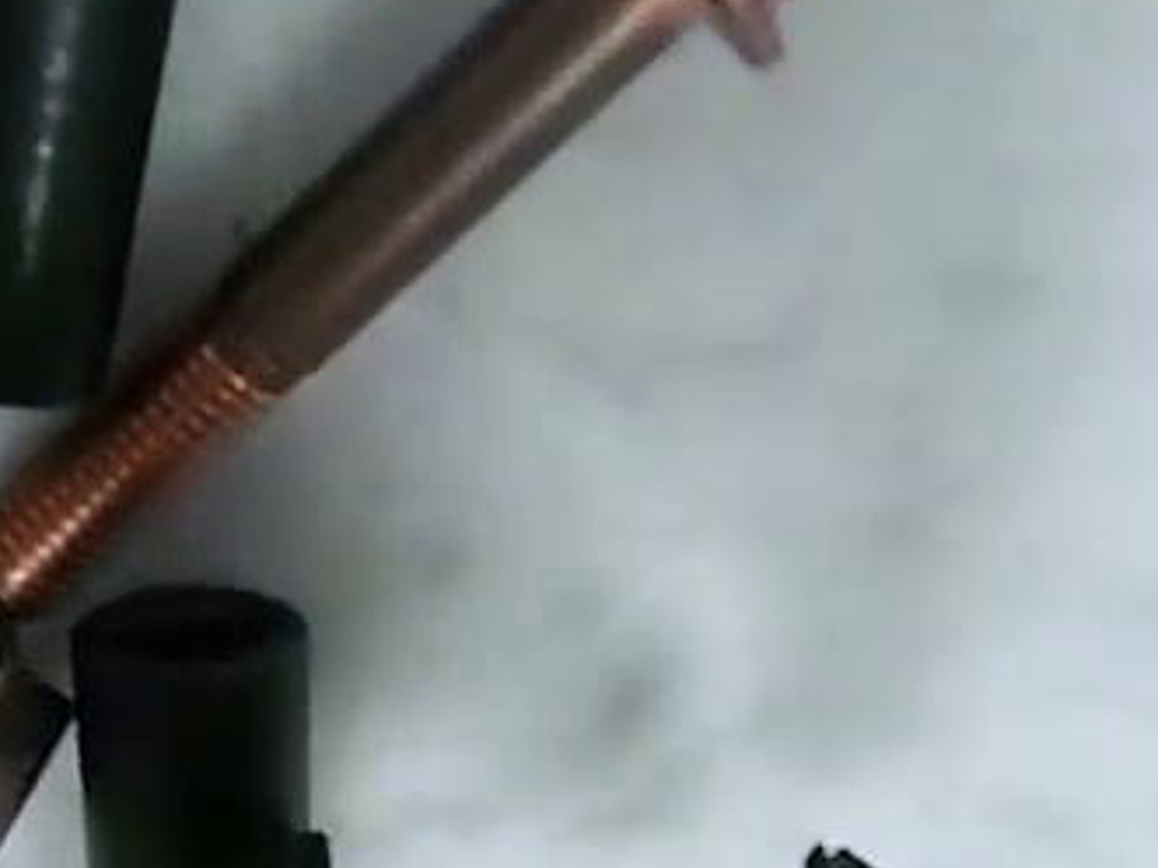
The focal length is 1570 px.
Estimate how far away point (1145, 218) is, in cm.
11.5
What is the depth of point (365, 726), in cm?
13.0
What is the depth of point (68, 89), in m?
0.097
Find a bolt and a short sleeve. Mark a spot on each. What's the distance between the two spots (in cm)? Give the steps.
Bolt: pixel (411, 173), depth ≈ 10.3 cm
Short sleeve: pixel (194, 740), depth ≈ 11.4 cm
Gap in the image plane ≈ 4.1 cm
Depth gap = 11.4 - 10.3 = 1.1 cm
Distance = √(gap in the image plane² + depth gap²) = √(4.1² + 1.1²) = 4.2 cm
